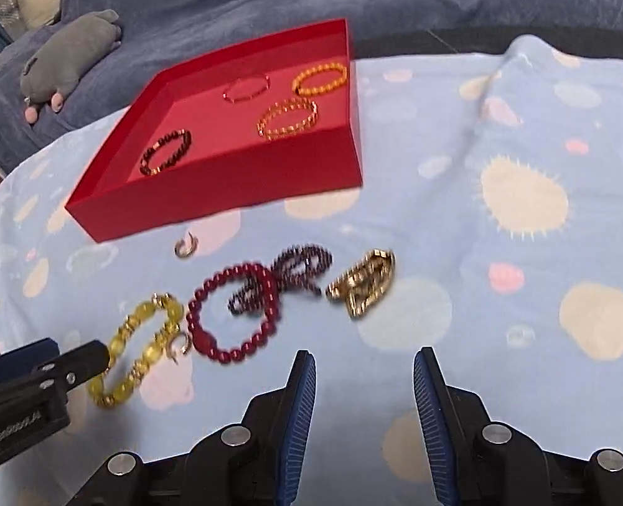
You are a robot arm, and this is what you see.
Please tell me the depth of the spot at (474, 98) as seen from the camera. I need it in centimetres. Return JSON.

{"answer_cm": 28.9}

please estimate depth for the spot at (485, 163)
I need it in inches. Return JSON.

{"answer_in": 8.7}

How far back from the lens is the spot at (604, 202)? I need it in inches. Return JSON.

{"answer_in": 7.4}

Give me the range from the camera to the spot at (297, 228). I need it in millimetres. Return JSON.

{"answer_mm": 244}

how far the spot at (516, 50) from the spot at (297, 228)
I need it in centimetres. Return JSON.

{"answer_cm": 27.5}

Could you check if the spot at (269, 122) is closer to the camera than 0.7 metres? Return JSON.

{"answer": true}

